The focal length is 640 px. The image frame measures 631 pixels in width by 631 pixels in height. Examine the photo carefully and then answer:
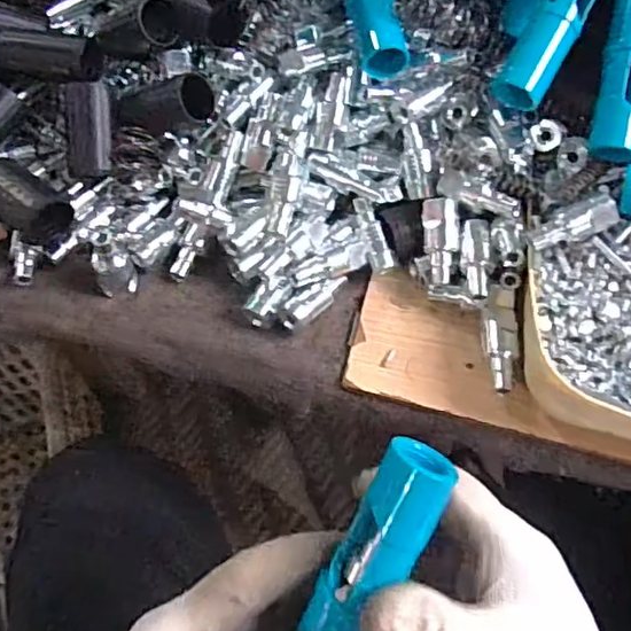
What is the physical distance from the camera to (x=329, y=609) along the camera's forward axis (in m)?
0.270

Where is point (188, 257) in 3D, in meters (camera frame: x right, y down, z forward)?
(-0.083, -0.040, 0.423)

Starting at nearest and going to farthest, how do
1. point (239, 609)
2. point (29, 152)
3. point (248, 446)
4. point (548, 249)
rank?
point (239, 609) → point (548, 249) → point (29, 152) → point (248, 446)

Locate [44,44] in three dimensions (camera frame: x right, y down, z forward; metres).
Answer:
(-0.195, -0.195, 0.440)

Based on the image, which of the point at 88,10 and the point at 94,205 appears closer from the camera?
the point at 94,205

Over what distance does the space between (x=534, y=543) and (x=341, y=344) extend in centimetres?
16.2

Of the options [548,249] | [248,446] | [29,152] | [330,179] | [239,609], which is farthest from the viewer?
[248,446]

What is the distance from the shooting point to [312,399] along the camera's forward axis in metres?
0.407

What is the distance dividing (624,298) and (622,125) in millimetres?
105

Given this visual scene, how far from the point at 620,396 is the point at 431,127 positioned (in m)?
0.203

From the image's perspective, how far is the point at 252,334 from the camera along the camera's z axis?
0.410 m

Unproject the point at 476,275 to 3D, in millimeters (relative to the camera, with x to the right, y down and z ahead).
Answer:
(98, -26, 391)

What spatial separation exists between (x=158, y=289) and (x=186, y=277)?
0.023m

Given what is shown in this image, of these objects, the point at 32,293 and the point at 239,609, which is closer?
the point at 239,609

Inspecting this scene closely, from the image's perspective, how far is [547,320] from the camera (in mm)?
356

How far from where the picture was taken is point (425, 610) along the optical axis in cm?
25.5

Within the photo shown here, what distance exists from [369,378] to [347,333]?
0.035m

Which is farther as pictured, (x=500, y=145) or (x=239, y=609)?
(x=500, y=145)

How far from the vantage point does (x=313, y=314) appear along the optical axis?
0.398 metres

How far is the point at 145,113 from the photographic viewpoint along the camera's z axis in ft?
1.465

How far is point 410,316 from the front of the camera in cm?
41.6

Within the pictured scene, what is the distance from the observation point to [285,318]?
0.400 metres

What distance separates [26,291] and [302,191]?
0.190 m
